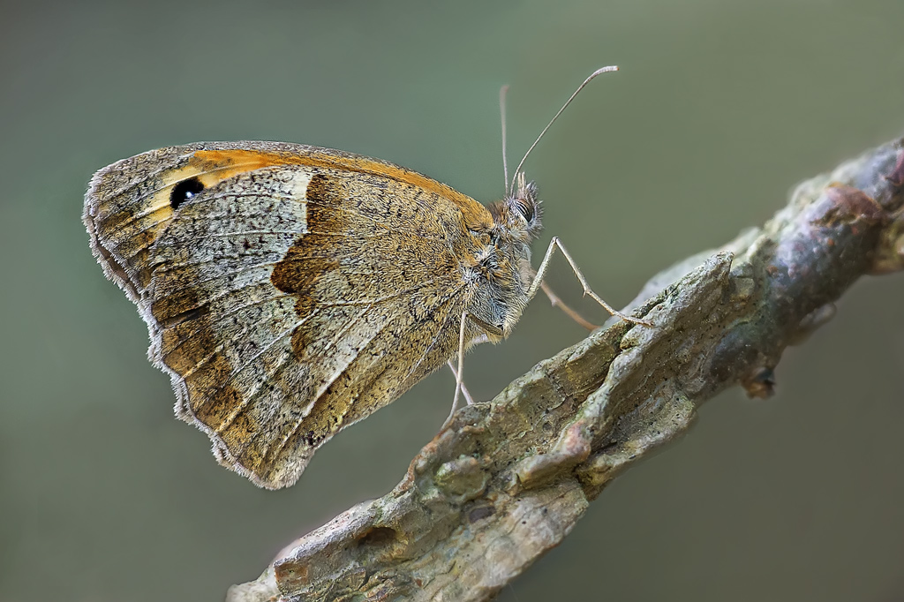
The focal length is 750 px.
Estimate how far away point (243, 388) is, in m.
0.037
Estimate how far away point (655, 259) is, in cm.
4.6
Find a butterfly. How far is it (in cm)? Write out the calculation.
Position in the image: (305, 282)
Endpoints: (106, 273), (630, 318)
Apparent size = sqrt((630 - 106)^2 + (318 - 273)^2) = 526 px
Real size: about 2.6 cm
Distance from the camera = focal length * real size / apparent size = 750 * 2.6 / 526 = 3.7 cm
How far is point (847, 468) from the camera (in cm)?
3.4
